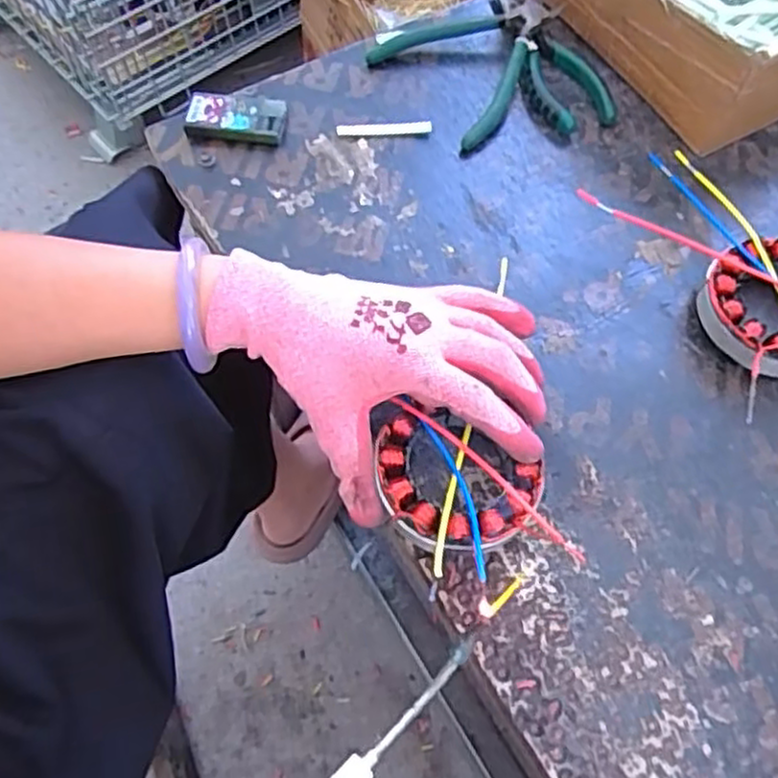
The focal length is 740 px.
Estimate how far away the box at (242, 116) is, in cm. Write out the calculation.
Edge pixels: (186, 113), (286, 124)
Physical size: about 7.2 cm
Apparent size = sqrt((286 - 186)^2 + (124 - 113)^2) = 101 px
Depth = focal length * physical size / apparent size = 740 * 7.2 / 101 = 52.8 cm
